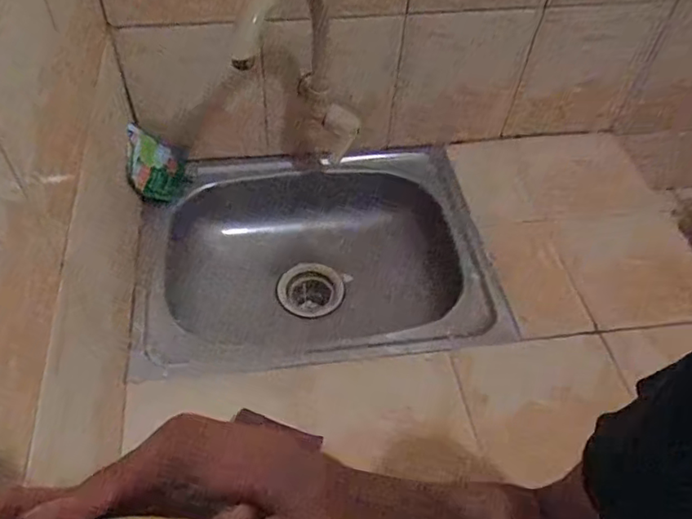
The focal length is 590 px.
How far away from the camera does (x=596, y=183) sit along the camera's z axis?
3.484 feet

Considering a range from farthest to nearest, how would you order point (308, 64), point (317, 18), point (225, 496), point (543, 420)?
1. point (308, 64)
2. point (317, 18)
3. point (543, 420)
4. point (225, 496)

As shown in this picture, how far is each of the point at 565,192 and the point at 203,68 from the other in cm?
65.0

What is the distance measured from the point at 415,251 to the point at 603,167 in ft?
1.226

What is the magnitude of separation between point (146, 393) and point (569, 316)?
540 millimetres

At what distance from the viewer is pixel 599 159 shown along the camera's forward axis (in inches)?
40.77

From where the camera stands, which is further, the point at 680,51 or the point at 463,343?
the point at 680,51

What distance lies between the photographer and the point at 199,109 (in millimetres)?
884

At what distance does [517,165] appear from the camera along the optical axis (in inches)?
39.99

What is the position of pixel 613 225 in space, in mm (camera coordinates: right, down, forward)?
(393, -50, 893)

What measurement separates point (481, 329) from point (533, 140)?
374 mm

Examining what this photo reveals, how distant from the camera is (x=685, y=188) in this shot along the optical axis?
3.646ft

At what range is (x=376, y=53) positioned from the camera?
0.864 meters

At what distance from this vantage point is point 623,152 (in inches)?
40.96

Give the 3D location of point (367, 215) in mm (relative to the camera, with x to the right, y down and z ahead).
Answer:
(34, -72, 961)

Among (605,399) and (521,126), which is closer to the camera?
(605,399)

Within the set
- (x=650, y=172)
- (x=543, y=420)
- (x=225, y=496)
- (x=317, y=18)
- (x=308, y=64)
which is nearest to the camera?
(x=225, y=496)

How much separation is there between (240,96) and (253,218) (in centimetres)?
19.5

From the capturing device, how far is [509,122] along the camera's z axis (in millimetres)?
974

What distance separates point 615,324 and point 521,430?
0.201 metres

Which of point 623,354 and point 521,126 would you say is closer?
point 623,354

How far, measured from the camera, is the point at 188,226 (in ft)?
3.078

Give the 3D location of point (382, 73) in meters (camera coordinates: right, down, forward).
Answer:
(0.055, -0.284, 0.905)
